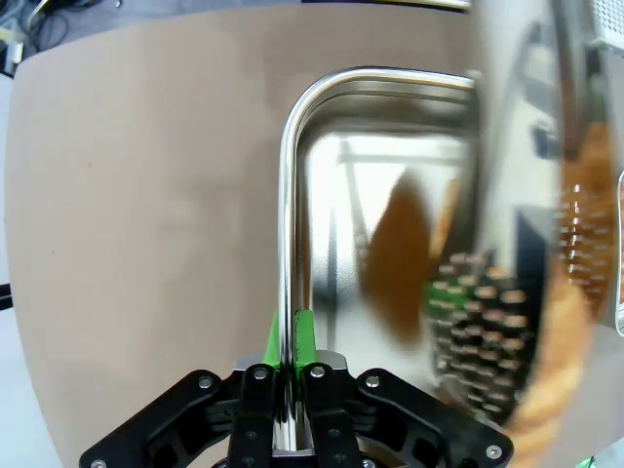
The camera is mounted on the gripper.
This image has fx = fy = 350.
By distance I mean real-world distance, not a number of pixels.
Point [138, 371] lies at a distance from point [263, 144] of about 24.4 cm.
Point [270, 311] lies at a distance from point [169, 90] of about 21.8 cm.
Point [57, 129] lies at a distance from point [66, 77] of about 5.6 cm.
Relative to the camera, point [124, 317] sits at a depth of 29.8 cm.
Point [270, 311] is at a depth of 30.1 cm.
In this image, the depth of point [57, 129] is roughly 28.2 cm.
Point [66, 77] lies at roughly 27.8 cm from the camera.
